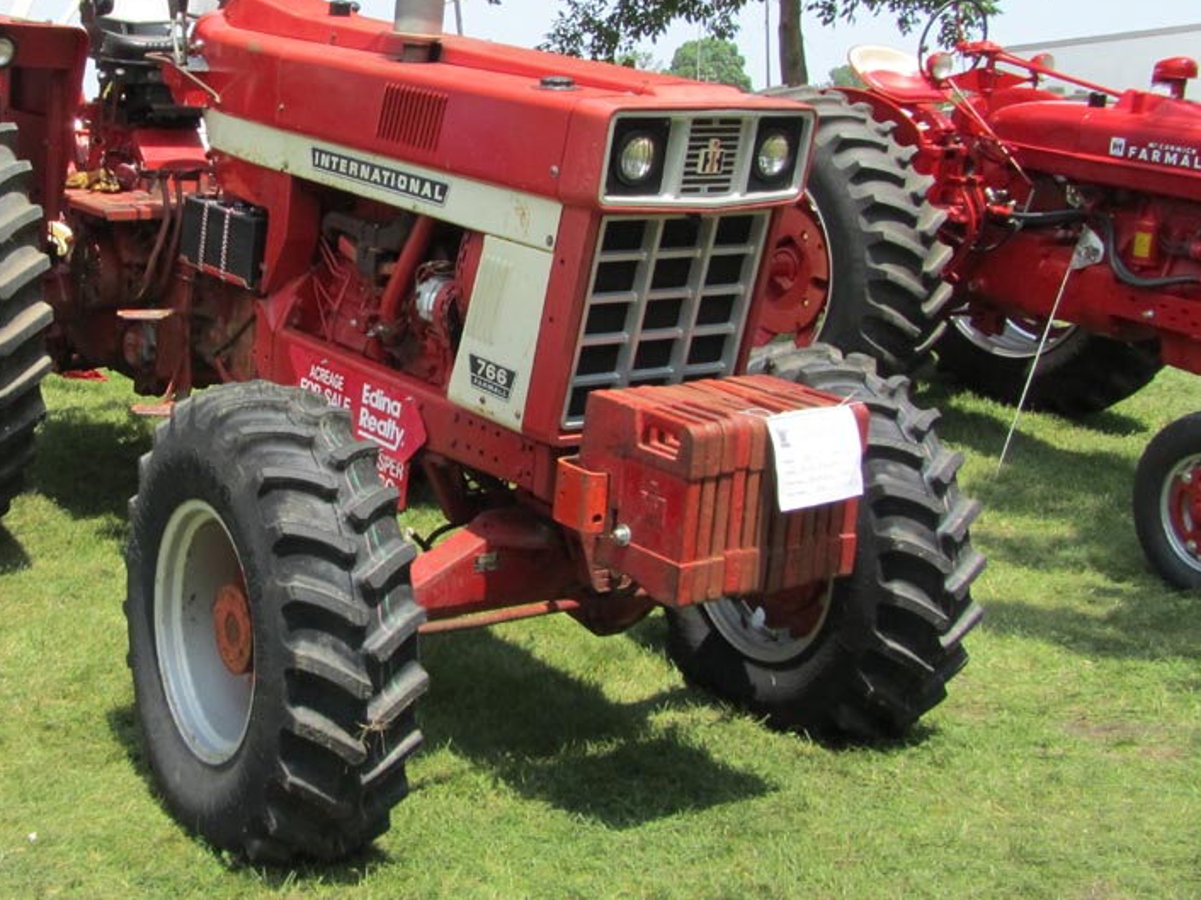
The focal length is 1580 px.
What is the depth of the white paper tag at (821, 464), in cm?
349.8
